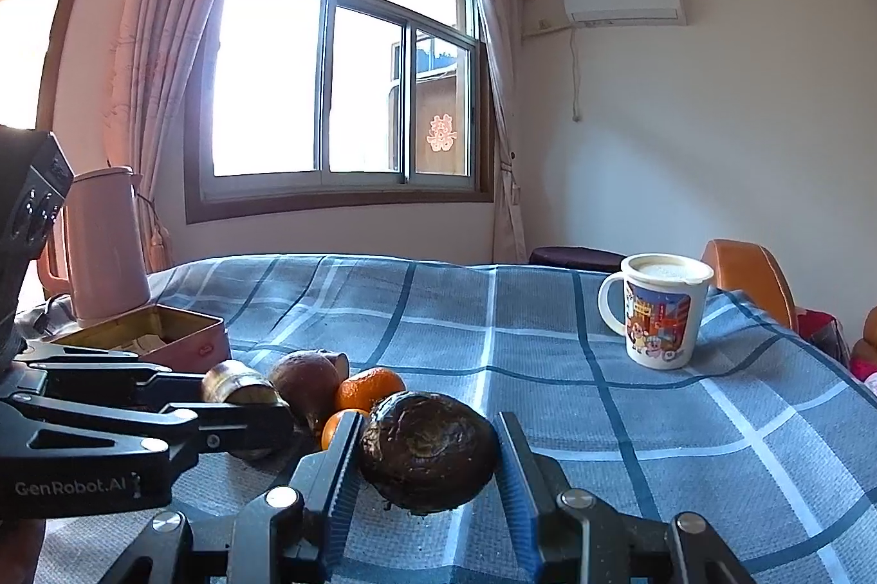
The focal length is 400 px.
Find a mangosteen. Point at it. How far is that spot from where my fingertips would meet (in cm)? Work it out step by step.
Where the fingertips would meet: pixel (428, 428), depth ≈ 12.9 cm
Mangosteen: pixel (429, 453), depth ≈ 9.6 cm
Ahead = object depth - fingertip depth = 9.6 - 12.9 = -3.3 cm
Right of the fingertips ≈ 0.0 cm
Down from the fingertips ≈ -0.3 cm
Straight-line distance = √(ahead² + right² + down²) = √((-3.3)² + 0.0² + (-0.3)²) = 3.3 cm
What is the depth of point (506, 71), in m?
2.03
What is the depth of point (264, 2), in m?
1.11
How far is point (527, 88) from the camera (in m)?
2.30
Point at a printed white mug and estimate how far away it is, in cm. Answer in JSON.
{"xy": [665, 287], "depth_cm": 30.2}
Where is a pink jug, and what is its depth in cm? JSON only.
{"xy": [104, 281], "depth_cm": 42.6}
